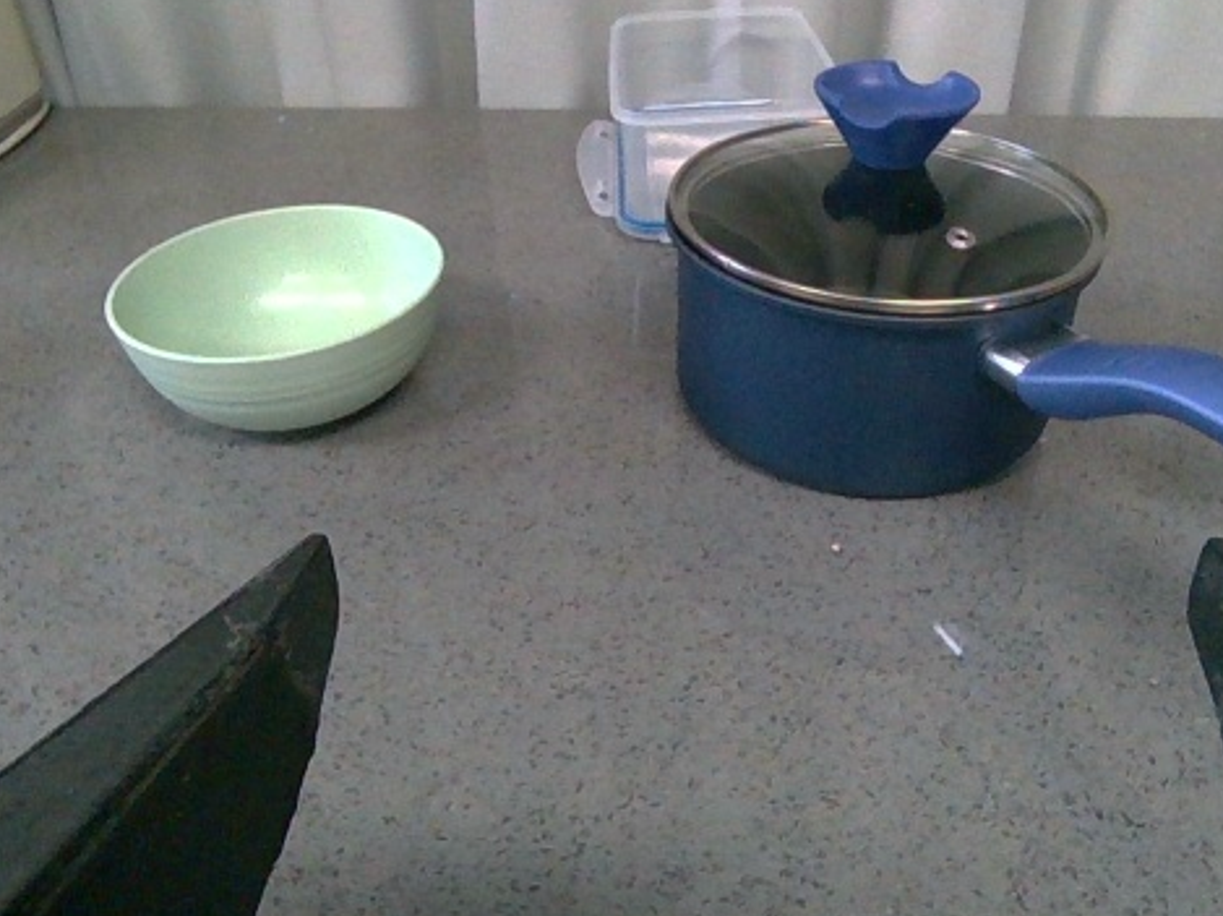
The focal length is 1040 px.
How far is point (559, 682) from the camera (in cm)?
32.2
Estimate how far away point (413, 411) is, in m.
0.443
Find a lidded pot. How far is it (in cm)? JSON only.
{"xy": [880, 332], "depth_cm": 34.9}
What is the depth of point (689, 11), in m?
0.747
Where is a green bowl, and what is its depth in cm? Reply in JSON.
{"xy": [280, 317], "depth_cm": 48.7}
